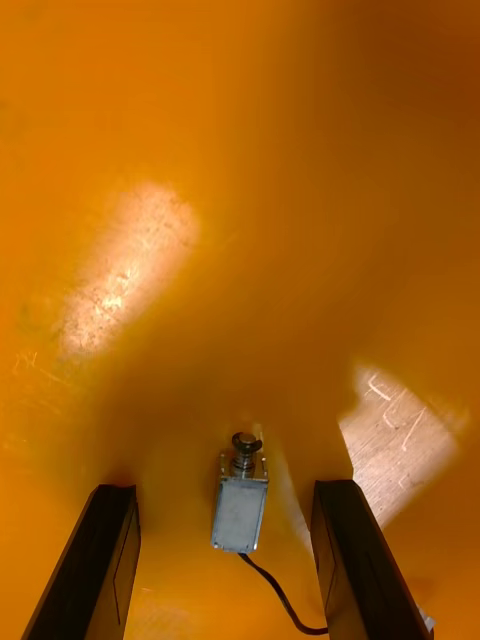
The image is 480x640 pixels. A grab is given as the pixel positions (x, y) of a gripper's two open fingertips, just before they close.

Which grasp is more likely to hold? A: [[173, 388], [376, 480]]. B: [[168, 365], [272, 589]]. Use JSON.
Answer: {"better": "B", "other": "slips"}

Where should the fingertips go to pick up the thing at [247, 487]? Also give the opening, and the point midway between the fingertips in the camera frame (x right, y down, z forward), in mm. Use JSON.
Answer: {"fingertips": [[171, 479], [310, 489]], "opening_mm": 34, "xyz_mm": [3, 42, 95]}

